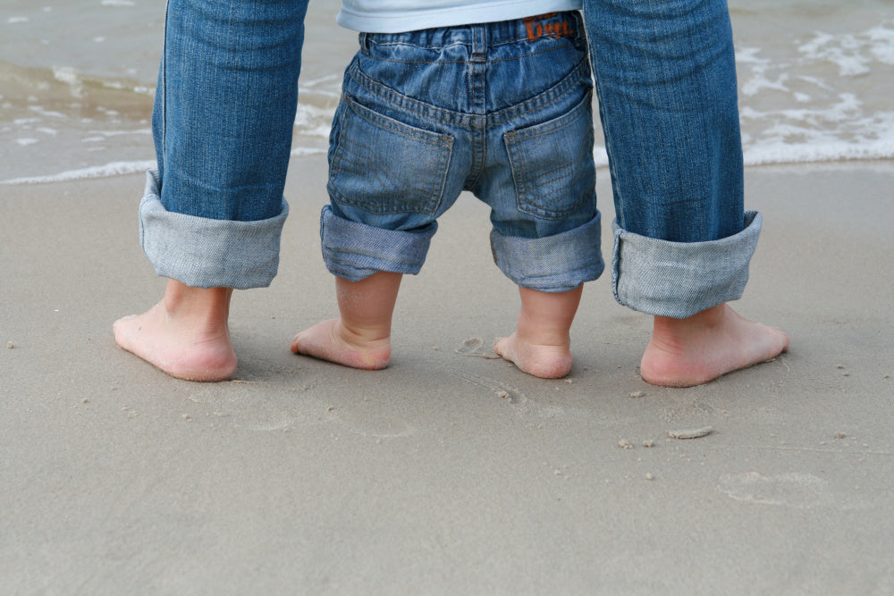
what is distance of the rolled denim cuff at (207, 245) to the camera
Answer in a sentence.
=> Relative to the camera, the rolled denim cuff at (207, 245) sits at a depth of 1.60 metres.
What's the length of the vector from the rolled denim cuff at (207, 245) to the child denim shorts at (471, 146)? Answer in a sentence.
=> The segment joining the rolled denim cuff at (207, 245) and the child denim shorts at (471, 146) has a length of 0.34 metres.
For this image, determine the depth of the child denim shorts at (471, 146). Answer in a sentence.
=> The depth of the child denim shorts at (471, 146) is 1.64 metres.
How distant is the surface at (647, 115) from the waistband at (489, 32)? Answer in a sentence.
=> Between the waistband at (489, 32) and the surface at (647, 115), the distance is 0.21 metres.
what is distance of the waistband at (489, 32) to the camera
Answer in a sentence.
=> Seen from the camera, the waistband at (489, 32) lies at a depth of 1.60 metres.
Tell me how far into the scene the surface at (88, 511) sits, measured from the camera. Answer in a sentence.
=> Looking through the camera, the surface at (88, 511) is about 1.37 metres away.
